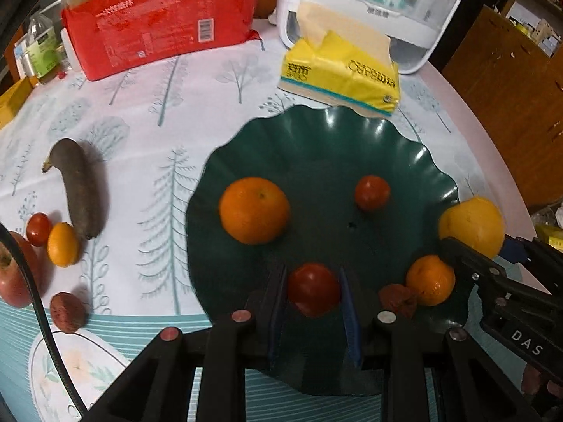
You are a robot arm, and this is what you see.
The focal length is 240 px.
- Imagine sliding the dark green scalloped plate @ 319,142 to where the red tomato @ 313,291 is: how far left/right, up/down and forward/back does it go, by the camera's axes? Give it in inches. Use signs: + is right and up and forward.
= (-0.3, -3.9, -4.2)
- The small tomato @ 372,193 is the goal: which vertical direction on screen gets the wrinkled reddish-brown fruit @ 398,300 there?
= up
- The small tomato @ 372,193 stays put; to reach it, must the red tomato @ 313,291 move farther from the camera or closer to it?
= farther
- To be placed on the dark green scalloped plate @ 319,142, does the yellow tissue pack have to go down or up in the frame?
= down
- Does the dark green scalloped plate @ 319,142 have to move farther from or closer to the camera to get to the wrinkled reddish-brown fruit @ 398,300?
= closer
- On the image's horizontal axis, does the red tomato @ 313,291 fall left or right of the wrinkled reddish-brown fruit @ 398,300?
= left
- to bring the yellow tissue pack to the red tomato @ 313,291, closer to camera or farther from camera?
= closer
